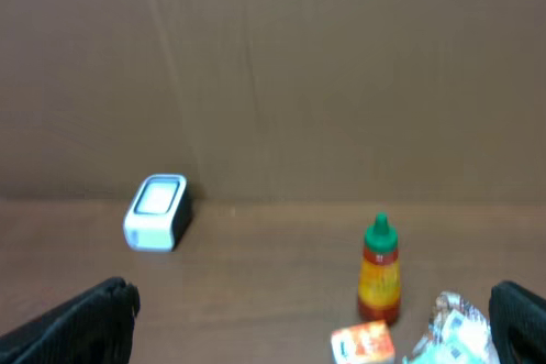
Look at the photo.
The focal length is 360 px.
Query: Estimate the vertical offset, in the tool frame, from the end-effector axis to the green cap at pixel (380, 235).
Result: 180 mm down
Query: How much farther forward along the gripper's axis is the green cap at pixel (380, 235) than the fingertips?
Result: approx. 281 mm
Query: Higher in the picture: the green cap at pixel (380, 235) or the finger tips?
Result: the green cap at pixel (380, 235)
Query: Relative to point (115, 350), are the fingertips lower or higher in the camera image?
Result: higher
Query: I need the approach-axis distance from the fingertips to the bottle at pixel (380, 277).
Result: approx. 276 mm
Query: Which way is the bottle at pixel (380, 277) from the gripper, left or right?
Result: right
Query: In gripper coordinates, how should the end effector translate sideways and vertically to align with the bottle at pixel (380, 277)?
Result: 74 mm right, 239 mm down
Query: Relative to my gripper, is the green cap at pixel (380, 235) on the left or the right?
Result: right
